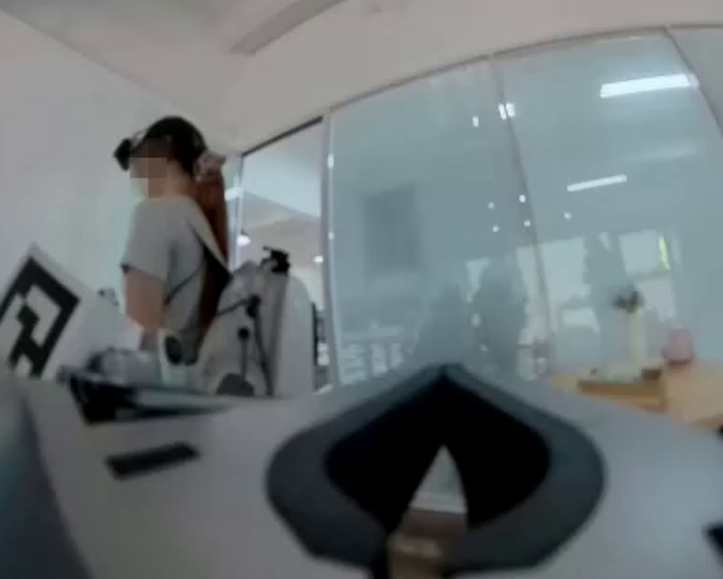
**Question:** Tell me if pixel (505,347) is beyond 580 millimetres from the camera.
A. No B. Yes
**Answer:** B

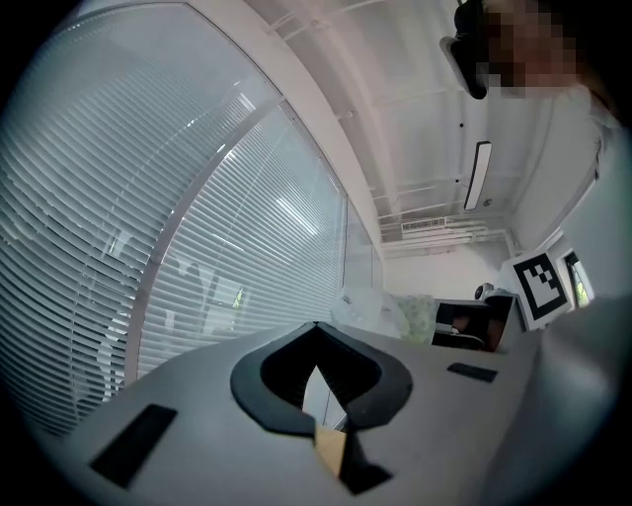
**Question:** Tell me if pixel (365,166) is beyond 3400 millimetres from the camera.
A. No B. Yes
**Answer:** A

